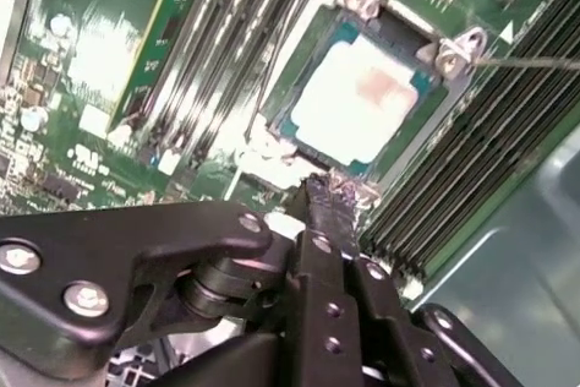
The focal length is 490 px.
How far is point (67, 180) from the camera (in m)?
0.239
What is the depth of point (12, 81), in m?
0.213
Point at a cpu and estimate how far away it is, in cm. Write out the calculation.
Pixel: (355, 96)
Opposite edges: (319, 152), (387, 54)
Span in the image = sqrt((387 - 319)^2 + (152 - 54)^2) = 119 px
Actual span: about 4.9 cm
Depth = focal length * actual span / span in the image = 490 * 4.9 / 119 = 20.2 cm
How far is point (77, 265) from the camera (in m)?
0.075
